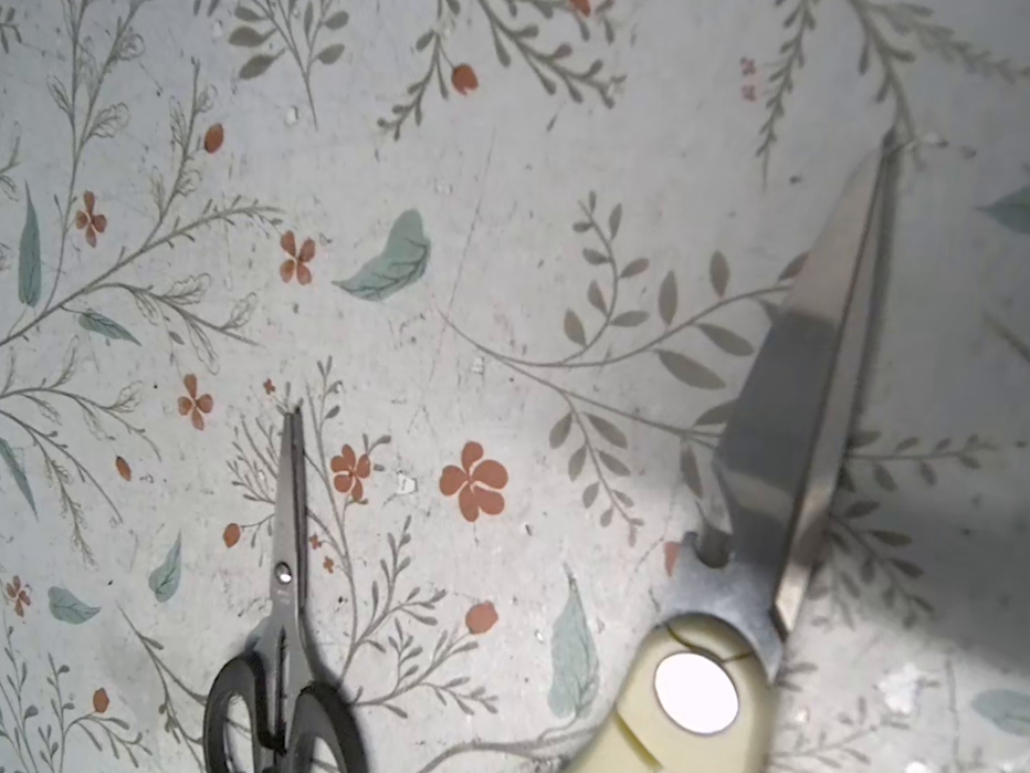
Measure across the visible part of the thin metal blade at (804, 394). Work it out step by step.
Real span ≈ 1.7 cm
Endpoints: (747, 377), (852, 409)
Span in the image = sqrt((852 - 747)^2 + (409 - 377)^2) = 110 px
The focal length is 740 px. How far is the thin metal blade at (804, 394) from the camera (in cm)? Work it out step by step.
Depth = focal length * real span / span in the image = 740 * 1.7 / 110 = 11.4 cm
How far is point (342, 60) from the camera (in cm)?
16.3
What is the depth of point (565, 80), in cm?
13.9
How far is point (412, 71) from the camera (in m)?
0.155
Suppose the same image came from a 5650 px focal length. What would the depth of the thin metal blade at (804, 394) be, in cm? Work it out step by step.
Depth = focal length * real span / span in the image = 5650 * 1.7 / 110 = 87.3 cm
